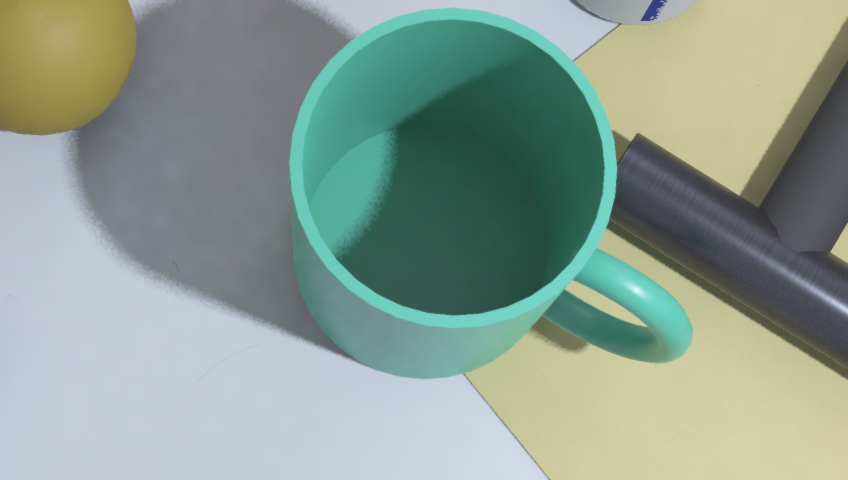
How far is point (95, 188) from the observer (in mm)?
555

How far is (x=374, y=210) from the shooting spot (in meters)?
0.55

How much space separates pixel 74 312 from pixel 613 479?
0.548 feet

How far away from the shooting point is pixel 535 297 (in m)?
0.44

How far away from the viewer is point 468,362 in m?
0.52

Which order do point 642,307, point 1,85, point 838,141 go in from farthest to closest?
point 838,141 > point 1,85 > point 642,307

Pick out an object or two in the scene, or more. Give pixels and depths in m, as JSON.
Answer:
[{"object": "mug", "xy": [461, 200], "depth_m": 0.556}]

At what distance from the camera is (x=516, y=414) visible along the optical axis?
21.61 inches

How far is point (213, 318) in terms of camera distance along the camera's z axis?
1.804 feet

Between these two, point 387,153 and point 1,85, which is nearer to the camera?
point 1,85

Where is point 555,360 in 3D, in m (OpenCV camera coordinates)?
(0.039, 0.036, 0.553)

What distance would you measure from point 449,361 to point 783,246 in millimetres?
106

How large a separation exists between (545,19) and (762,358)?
0.12m

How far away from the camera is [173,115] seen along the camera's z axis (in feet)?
1.84

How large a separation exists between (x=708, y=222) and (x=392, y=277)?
3.71 inches

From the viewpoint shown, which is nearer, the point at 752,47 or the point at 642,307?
the point at 642,307

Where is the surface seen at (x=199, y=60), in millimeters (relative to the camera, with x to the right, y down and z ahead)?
(-68, -55, 564)

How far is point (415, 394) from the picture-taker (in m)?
0.55
